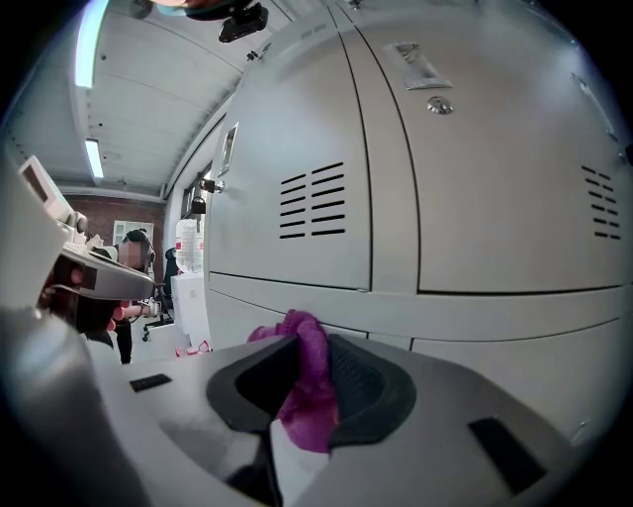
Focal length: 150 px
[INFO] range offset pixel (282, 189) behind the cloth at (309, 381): 4.3 cm
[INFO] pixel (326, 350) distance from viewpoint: 10.0 cm
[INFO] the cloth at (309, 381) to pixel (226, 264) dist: 17.4 cm
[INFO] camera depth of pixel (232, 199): 18.5 cm
